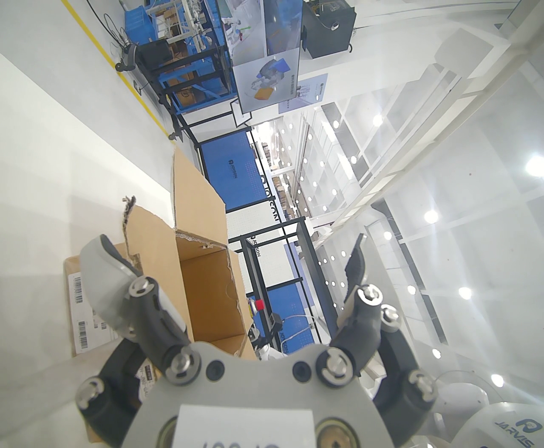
Q: Report the depth value at the white label at 244,426.
A: 5cm
Q: Report the depth value at the spot at pixel 273,302.
A: 303cm
Q: Report the depth value at the grey plate at 256,394.
A: 5cm
Q: Report the depth value at the spot at pixel 387,92.
A: 392cm
Q: Report the depth value at the spot at pixel 406,212.
A: 452cm
